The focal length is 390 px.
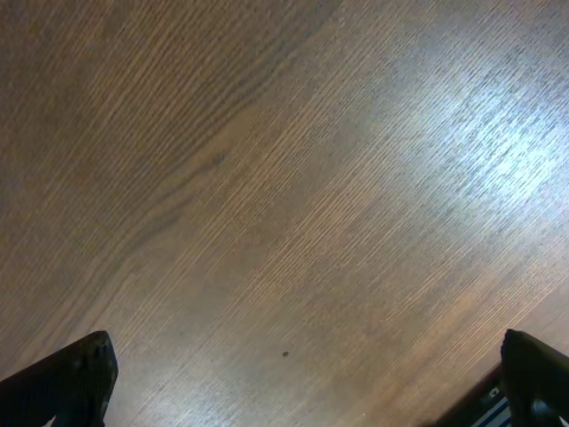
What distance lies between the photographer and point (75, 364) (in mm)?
82

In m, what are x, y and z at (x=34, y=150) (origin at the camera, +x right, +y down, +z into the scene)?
(-0.145, -0.037, 0.228)

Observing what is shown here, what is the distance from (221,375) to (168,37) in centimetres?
24.6

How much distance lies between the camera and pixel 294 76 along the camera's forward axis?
229 millimetres

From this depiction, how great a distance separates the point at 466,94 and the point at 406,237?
0.106 metres

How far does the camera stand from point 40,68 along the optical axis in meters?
0.212

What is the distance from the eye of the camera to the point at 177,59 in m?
0.218

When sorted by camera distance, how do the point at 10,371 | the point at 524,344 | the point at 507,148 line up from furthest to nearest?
the point at 10,371, the point at 507,148, the point at 524,344

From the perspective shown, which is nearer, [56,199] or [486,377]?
[56,199]

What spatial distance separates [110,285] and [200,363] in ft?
0.306

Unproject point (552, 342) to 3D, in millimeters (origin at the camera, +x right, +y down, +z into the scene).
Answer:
(250, 120, 344)

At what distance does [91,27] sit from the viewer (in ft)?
0.681

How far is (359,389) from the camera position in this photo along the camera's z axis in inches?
13.18

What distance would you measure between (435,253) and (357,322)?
82 mm

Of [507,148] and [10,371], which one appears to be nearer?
[507,148]

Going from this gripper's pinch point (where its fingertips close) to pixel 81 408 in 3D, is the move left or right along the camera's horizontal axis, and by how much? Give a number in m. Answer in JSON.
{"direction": "left", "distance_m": 0.048}

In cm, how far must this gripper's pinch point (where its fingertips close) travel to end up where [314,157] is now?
17.1

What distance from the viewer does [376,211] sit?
0.270 meters

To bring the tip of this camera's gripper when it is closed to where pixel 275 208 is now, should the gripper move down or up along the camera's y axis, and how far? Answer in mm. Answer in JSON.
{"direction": "up", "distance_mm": 38}

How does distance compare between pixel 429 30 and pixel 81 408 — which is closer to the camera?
pixel 81 408

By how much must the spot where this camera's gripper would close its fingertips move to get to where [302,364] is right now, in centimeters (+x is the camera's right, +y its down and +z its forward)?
(1.2, 9.0, 22.1)

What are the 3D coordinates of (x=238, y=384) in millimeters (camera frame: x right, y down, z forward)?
(-37, 140, 315)

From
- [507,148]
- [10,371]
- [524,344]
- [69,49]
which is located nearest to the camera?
[524,344]

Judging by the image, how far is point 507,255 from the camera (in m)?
0.299

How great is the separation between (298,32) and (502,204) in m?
0.193

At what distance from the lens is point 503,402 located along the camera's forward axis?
0.353 m

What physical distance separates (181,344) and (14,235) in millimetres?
133
